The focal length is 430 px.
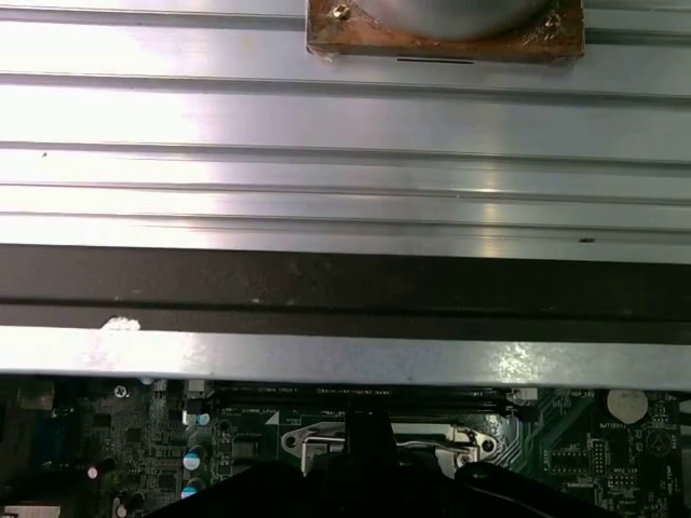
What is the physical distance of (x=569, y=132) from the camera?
249mm

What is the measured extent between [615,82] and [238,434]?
11.25 inches

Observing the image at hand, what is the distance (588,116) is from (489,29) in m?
0.078

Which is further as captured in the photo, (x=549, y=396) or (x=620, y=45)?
(x=620, y=45)

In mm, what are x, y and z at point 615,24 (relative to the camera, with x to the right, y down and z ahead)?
(162, -142, 251)

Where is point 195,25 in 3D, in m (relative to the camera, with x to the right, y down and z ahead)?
(-0.085, -0.138, 0.246)

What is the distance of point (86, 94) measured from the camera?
0.797ft

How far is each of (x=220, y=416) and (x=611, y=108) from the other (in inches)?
10.87

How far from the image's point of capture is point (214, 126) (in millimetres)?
244

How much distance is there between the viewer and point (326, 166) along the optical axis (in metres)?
0.247

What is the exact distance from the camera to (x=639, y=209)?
0.821 feet

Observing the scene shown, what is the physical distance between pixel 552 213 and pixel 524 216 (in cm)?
1.7

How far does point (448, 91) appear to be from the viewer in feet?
0.813

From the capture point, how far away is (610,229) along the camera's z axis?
0.817 feet

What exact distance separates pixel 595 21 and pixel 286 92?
0.615 ft

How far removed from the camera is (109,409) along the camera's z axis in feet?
0.665

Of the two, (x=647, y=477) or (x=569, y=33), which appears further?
(x=569, y=33)

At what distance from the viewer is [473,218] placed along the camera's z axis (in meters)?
0.247

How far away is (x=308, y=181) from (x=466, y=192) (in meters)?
0.092

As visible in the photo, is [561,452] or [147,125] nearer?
[561,452]

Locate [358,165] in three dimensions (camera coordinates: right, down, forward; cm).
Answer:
(0.9, -5.6, 24.7)
